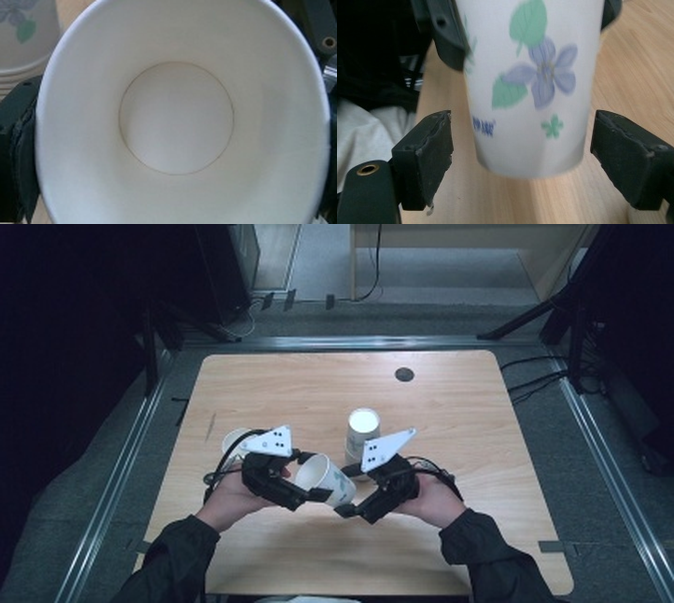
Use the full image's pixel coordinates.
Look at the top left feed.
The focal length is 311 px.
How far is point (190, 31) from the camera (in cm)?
9.5
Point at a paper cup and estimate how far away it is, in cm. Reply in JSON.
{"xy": [180, 117], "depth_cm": 12.7}
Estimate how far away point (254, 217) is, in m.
0.082
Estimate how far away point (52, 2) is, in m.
0.171
